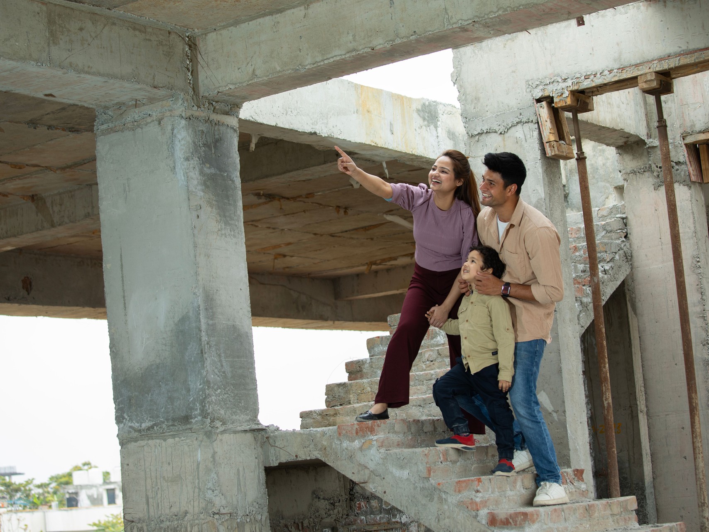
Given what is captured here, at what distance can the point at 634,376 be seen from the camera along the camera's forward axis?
10.2 metres

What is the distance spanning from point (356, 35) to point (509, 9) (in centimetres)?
101

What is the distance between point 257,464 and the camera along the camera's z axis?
6.02m

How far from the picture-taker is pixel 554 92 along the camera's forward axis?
750 centimetres

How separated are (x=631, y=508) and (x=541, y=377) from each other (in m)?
1.54

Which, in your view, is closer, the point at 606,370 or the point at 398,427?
the point at 398,427

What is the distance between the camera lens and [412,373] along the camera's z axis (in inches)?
318

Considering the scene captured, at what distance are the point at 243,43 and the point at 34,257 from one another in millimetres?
8930

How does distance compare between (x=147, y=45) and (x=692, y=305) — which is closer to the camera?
(x=147, y=45)

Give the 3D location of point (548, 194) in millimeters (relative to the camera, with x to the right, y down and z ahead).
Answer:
(1585, -582, 7220)

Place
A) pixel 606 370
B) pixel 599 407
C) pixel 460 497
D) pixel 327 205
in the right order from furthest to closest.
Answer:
1. pixel 327 205
2. pixel 599 407
3. pixel 606 370
4. pixel 460 497

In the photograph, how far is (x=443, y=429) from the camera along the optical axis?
20.2ft

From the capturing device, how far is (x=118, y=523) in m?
30.4

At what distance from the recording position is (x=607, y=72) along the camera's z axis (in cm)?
760

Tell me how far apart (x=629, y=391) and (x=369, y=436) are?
544 centimetres

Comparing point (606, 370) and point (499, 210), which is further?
point (606, 370)

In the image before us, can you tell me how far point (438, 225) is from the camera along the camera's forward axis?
225 inches

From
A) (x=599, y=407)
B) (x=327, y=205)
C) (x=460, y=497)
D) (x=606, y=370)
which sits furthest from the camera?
(x=327, y=205)

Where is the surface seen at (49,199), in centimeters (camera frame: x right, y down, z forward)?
(-386, -84, 1126)

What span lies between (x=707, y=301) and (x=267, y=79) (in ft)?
17.0

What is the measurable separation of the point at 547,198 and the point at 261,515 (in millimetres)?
3354

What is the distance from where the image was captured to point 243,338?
20.2ft

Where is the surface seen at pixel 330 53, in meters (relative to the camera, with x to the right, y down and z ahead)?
(-0.15, -1.37, 5.73)
